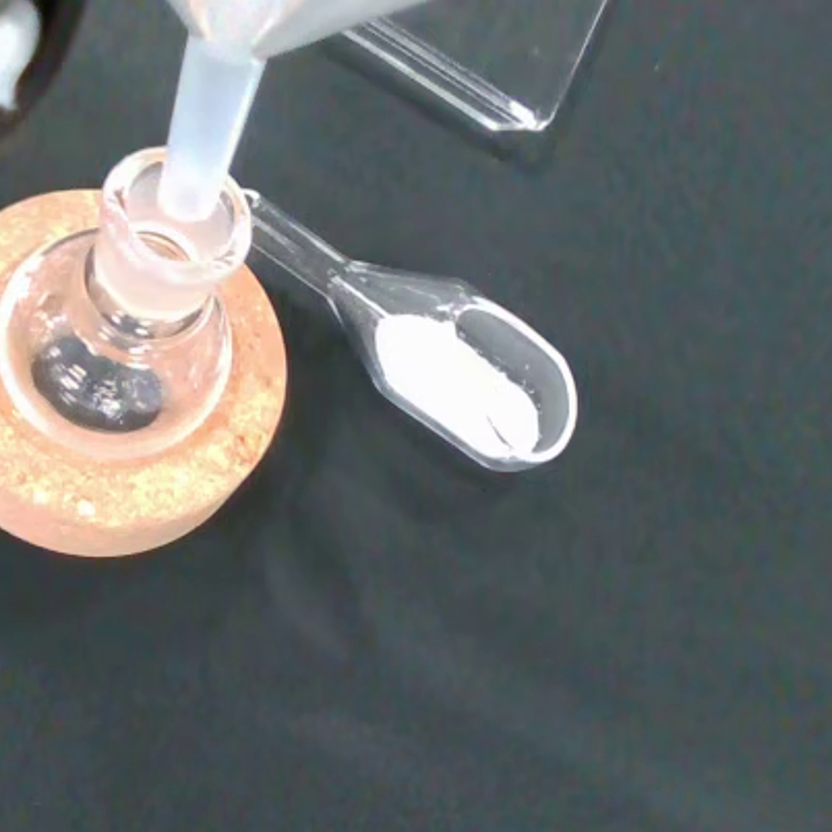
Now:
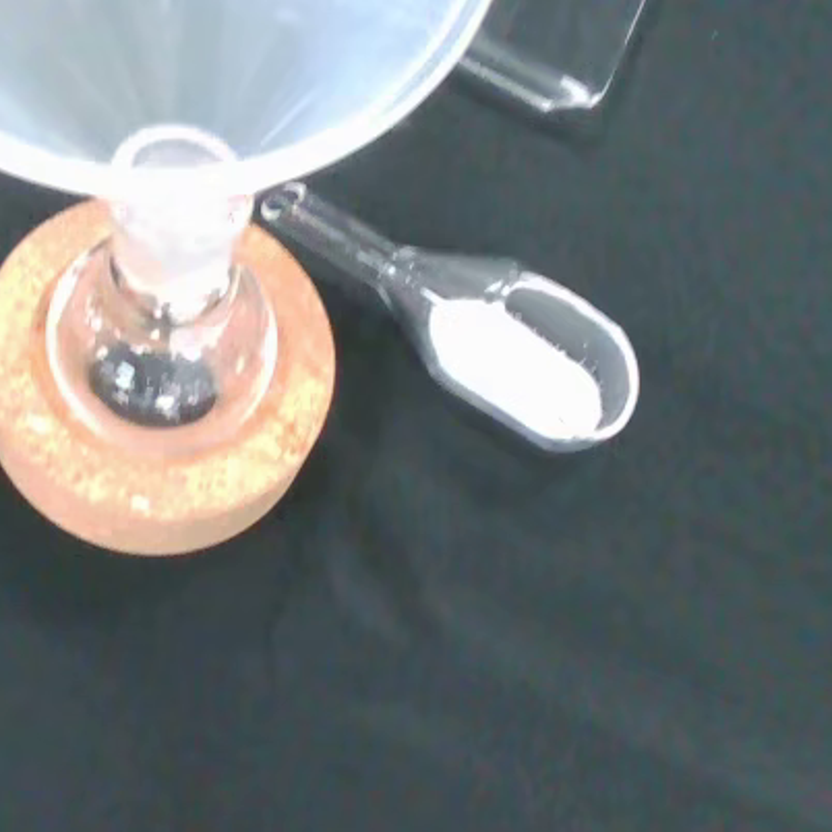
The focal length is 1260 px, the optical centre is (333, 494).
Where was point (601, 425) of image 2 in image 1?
[538, 447]
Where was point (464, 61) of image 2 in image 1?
[416, 75]
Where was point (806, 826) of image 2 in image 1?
out of view
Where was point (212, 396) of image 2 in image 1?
[162, 402]
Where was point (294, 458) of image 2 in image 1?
[243, 469]
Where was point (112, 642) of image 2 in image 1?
[47, 645]
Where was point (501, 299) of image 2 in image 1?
[452, 319]
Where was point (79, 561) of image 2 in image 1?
[16, 562]
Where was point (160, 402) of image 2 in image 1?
[107, 405]
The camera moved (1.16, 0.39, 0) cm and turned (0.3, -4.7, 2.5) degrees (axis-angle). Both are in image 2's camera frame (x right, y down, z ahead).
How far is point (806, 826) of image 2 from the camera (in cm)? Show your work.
Same point in image 1: out of view, so can't triangulate
Depth ≈ 31.2 cm
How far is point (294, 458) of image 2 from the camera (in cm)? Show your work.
Same point in image 1: (243, 469)
Lens distortion: small
Corrected for the turn = (243, 469) rotated by (-0.3, 4.7, -2.5) degrees = (346, 477)
Disparity in x = 346 − 294 = 52 px
Pixels from centre = 346 − 333 = 13 px
Depth = (focal length × move right − pixels from centre × move ahead) ÷ disparity = (1260 × 1.16 − 13 × 0) ÷ 52 = (1461.6 − 0) ÷ 52 = 1461.6 ÷ 52 = 28.1 cm
